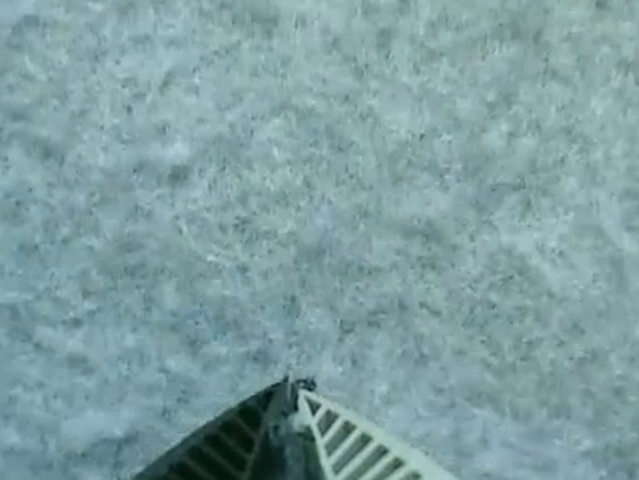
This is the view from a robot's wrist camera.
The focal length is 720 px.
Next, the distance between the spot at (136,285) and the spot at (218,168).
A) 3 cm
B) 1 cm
A
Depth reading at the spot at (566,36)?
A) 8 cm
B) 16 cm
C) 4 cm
B
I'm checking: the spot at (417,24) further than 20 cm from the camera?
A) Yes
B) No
B
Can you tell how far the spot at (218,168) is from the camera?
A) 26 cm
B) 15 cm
B
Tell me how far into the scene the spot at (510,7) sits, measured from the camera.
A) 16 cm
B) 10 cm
A
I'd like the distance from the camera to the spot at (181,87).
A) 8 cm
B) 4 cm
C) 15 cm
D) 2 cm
C
